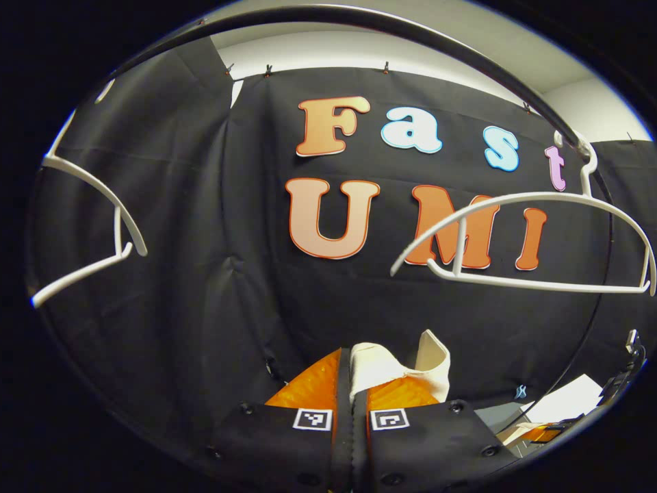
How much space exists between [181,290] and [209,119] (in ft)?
2.405

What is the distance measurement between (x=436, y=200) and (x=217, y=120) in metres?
0.946

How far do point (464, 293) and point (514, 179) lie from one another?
1.877 feet

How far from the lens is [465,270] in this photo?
66.4cm

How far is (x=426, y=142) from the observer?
2.196 feet

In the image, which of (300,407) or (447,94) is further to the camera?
(447,94)

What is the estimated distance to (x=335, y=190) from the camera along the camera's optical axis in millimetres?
742

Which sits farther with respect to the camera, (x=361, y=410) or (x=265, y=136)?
(x=265, y=136)

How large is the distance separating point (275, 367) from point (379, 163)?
1.134 m

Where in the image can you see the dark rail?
(393, 27)

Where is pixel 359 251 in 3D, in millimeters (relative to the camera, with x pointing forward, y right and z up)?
(749, 107, -20)

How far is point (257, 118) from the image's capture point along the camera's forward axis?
76.1 cm

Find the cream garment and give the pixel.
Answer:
[393,366]

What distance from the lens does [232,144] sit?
76.0 centimetres

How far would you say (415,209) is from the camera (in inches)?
27.30

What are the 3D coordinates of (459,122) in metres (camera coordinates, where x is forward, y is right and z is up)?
(0.630, 0.509, 0.580)

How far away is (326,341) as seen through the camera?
821 mm

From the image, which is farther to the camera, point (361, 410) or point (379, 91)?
point (379, 91)

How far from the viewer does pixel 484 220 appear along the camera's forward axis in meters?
0.626
